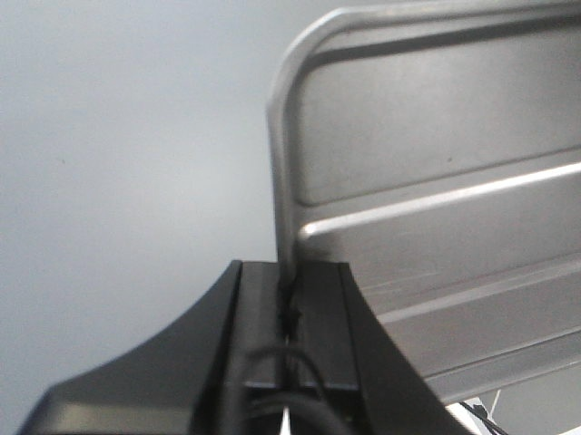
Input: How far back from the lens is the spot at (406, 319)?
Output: The depth is 6.0 inches.
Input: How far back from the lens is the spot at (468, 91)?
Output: The depth is 4.6 inches.
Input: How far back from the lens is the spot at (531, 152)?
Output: The depth is 5.2 inches.
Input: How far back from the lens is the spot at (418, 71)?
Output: The depth is 4.6 inches.
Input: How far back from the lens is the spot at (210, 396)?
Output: The depth is 2.7 inches.
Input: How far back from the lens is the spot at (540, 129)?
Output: The depth is 5.1 inches.
